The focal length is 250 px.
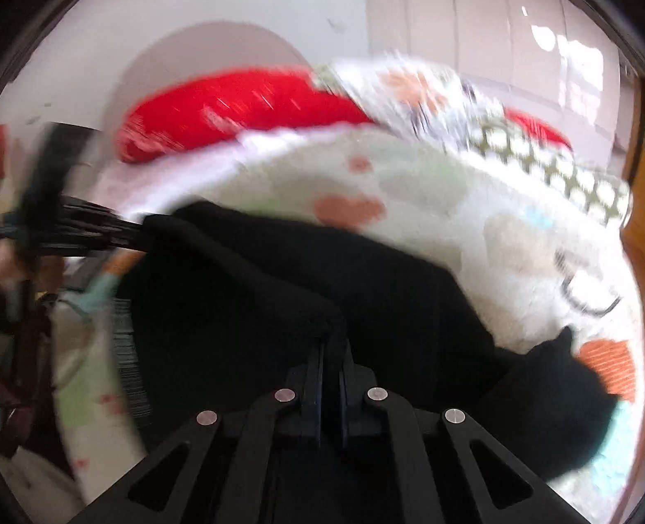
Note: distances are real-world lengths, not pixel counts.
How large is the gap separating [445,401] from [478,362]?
0.034 metres

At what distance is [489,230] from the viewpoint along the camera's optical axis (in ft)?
0.828

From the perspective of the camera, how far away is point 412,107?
0.479 metres

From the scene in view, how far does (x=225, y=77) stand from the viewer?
0.586 metres

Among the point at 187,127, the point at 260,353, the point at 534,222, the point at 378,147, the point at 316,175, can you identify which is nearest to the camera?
the point at 260,353

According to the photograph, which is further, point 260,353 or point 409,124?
point 409,124

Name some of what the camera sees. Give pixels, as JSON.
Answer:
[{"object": "pants", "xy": [239, 303]}]

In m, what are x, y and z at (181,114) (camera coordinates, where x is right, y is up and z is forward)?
(-0.432, 0.463, 0.595)

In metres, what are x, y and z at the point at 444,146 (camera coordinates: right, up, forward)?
(0.269, 0.262, 0.478)

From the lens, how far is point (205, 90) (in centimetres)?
57.7

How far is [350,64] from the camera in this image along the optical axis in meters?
0.516

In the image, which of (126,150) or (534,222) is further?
(126,150)

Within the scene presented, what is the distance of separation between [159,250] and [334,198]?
0.224m

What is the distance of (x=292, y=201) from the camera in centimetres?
33.8

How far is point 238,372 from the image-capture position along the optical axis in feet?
0.485

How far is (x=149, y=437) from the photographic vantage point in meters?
0.114

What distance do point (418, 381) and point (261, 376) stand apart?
9.4cm

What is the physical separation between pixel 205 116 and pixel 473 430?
32.68 inches
